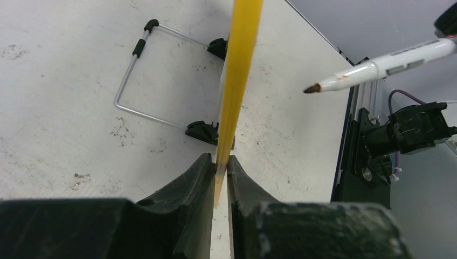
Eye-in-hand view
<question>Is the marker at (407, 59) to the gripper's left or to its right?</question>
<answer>right</answer>
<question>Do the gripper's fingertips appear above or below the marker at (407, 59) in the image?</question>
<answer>below</answer>
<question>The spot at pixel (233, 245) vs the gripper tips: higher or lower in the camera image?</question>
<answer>lower</answer>
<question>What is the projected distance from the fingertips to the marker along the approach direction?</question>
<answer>11 millimetres</answer>
